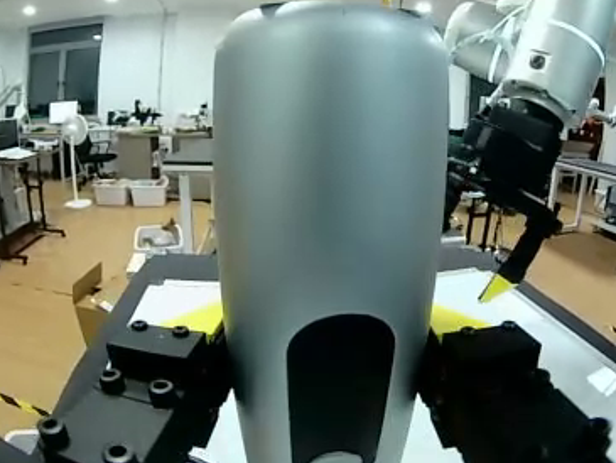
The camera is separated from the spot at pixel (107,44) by 432.9cm.
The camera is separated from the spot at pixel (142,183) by 346.3cm.
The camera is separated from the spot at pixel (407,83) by 6.5cm.
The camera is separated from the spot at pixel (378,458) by 9.3cm.
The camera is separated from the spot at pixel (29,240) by 223.1cm.
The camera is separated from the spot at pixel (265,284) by 7.7cm.
